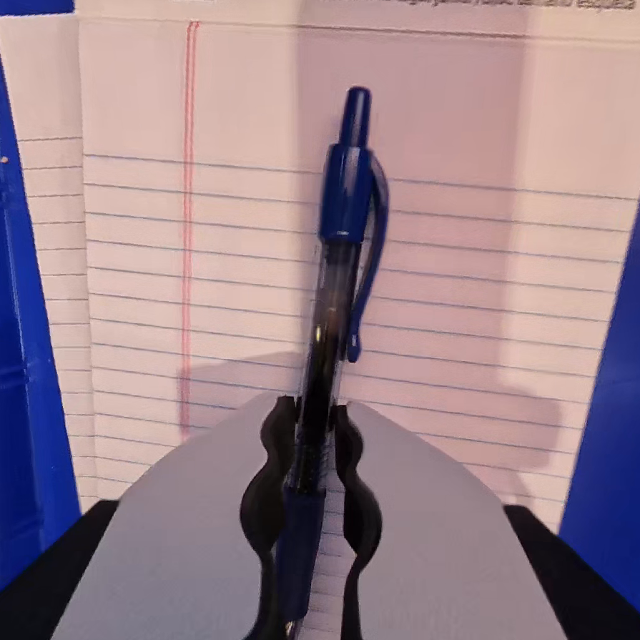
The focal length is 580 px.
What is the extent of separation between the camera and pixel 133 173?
0.152m

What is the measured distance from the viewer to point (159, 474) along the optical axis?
0.095 metres

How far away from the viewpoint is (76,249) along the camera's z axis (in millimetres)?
158

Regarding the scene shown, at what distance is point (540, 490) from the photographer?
14.4 cm

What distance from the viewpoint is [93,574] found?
0.073 meters

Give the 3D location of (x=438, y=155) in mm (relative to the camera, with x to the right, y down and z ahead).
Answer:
(26, -33, 141)

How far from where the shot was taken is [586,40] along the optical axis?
135 millimetres

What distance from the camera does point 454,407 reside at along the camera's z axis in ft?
0.477

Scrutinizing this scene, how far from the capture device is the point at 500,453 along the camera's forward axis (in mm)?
145

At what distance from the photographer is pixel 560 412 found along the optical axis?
142 mm
